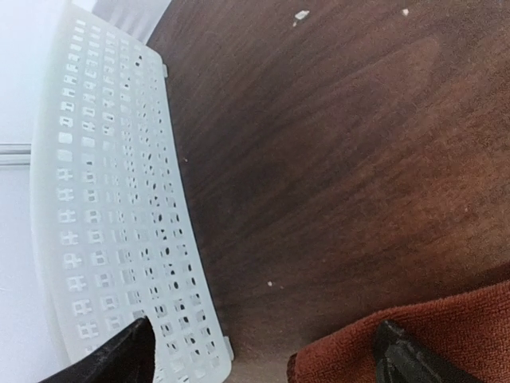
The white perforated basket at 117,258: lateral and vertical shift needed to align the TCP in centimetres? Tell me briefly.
The move is 7.4 cm left and 1.0 cm up.
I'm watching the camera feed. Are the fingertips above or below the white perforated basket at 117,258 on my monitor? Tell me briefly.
The fingertips appear below the white perforated basket at 117,258 in the photo.
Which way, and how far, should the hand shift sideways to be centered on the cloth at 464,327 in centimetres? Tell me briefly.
About 6.7 cm right, I think.
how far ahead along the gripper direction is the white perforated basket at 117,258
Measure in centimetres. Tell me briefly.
It's 3.3 cm.
